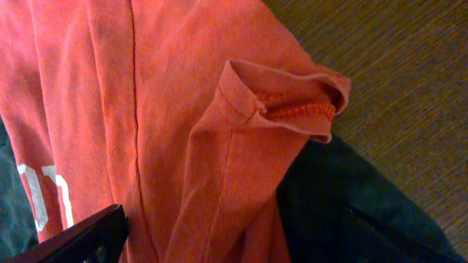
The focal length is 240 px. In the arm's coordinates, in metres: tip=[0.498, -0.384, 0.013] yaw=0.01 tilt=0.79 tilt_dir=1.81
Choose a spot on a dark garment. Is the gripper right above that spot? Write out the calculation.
Dark garment: at (332, 183)
Going straight down, the gripper lands at: (231, 217)
Error right in the image ≈ 0.040 m
Error up in the image ≈ 0.014 m
Image right, in the arm's axes = (cos(yaw), sin(yaw)) = (cos(0.01), sin(0.01)) = (1.000, 0.010)
Image up, in the arm's axes = (-sin(yaw), cos(yaw)) = (-0.010, 1.000)
Move = error right × image right + error up × image up = 0.040 × (1.000, 0.010) + 0.014 × (-0.010, 1.000) = (0.040, 0.014) m
Target = tip + move = (0.498, -0.384) + (0.040, 0.014) = (0.538, -0.370) m
Distance to move = √(0.040² + 0.014²) = 0.042 m
Lined up (within 0.02 m)? 0.042 ≥ 0.02, so no
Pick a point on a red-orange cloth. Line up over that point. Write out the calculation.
Red-orange cloth: at (163, 127)
Going straight down, the gripper lands at: (231, 217)
Error right in the image ≈ -0.027 m
Error up in the image ≈ 0.036 m
Image right, in the arm's axes = (cos(yaw), sin(yaw)) = (cos(0.01), sin(0.01)) = (1.000, 0.010)
Image up, in the arm's axes = (-sin(yaw), cos(yaw)) = (-0.010, 1.000)
Move = error right × image right + error up × image up = -0.027 × (1.000, 0.010) + 0.036 × (-0.010, 1.000) = (-0.027, 0.036) m
Target = tip + move = (0.498, -0.384) + (-0.027, 0.036) = (0.471, -0.348) m
Distance to move = √((-0.027)² + 0.036²) = 0.045 m
Already lined up (within 0.02 m)? 0.045 ≥ 0.02, so no
